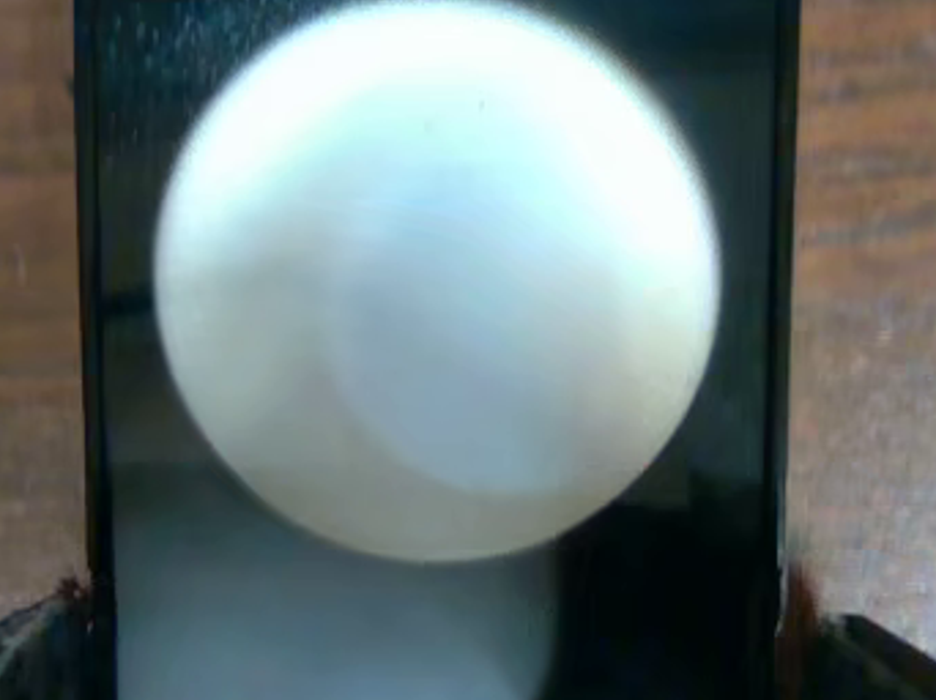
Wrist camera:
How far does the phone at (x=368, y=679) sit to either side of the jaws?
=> left by 0.4 in
